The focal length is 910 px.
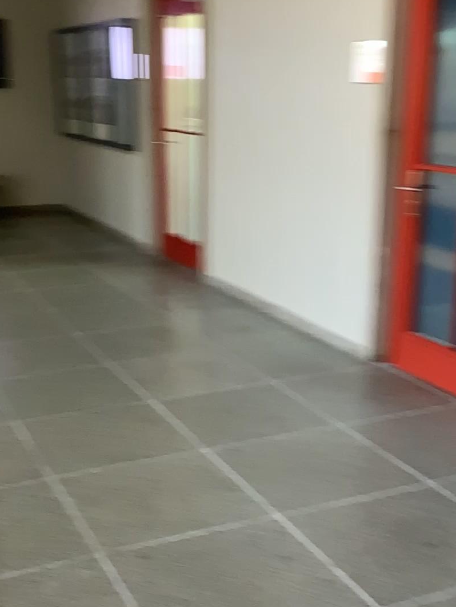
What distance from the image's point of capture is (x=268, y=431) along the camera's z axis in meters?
4.12

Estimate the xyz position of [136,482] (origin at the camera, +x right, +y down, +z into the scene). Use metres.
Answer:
(-0.37, 0.72, 3.60)

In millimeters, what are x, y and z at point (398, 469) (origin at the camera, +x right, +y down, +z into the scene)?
(697, 685, 3732)

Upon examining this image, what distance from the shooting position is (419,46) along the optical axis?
181 inches

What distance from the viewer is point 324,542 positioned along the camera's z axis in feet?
10.3

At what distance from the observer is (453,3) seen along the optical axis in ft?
14.7

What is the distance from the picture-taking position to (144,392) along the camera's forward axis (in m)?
4.58

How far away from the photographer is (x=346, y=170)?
4943 millimetres

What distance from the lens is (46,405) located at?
4.40m

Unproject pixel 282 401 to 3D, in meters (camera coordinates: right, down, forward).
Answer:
(0.27, 0.48, 4.48)

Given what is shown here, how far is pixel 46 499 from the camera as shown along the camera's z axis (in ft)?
11.3

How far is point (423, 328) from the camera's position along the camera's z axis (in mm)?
4980
